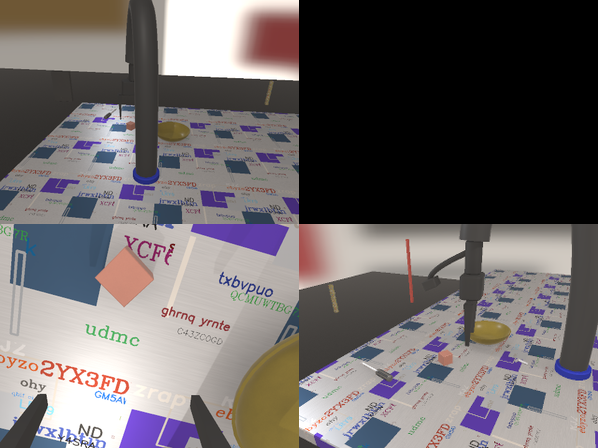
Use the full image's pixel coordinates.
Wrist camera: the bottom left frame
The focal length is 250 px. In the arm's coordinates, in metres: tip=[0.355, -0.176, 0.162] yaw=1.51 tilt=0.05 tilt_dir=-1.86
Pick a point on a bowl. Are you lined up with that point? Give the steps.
Bowl: pixel (287, 394)
Going straight down, the gripper lands at: (127, 346)
Gap right in the picture ≈ 0.158 m
Gap up in the picture ≈ -0.046 m
Picture right, in the arm's axes = (cos(yaw), sin(yaw)) = (cos(1.51), sin(1.51)) = (0.061, 0.998)
Picture up, in the arm's axes = (-sin(yaw), cos(yaw)) = (-0.998, 0.061)
Move = gap right * picture right + gap up * picture up = 0.158 * (0.061, 0.998) + (-0.046) * (-0.998, 0.061) = (0.056, 0.155) m
New position = tip + move = (0.355, -0.176) + (0.056, 0.155) = (0.411, -0.021) m
Distance to move = sqrt(0.056^2 + 0.155^2) = 0.165 m
Lined up (within 0.02 m)? 0.165 >= 0.02, so no
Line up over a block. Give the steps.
Block: pixel (125, 276)
Going straight down, the gripper lands at: (127, 346)
Gap right in the picture ≈ 0.001 m
Gap up in the picture ≈ 0.071 m
Picture right, in the arm's axes = (cos(yaw), sin(yaw)) = (cos(1.51), sin(1.51)) = (0.061, 0.998)
Picture up, in the arm's axes = (-sin(yaw), cos(yaw)) = (-0.998, 0.061)
Move = gap right * picture right + gap up * picture up = 0.001 * (0.061, 0.998) + 0.071 * (-0.998, 0.061) = (-0.071, 0.005) m
New position = tip + move = (0.355, -0.176) + (-0.071, 0.005) = (0.284, -0.171) m
Distance to move = sqrt((-0.071)^2 + 0.005^2) = 0.071 m
Already lined up (within 0.02 m)? 0.071 >= 0.02, so no
